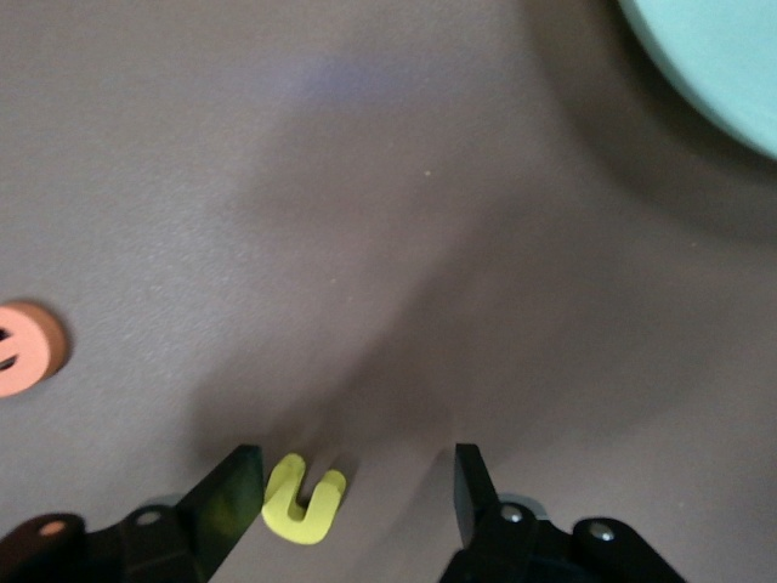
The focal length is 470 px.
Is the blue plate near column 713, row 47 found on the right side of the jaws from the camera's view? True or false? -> true
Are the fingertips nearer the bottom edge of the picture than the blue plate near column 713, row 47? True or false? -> true
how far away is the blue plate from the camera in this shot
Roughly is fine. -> ~14 centimetres
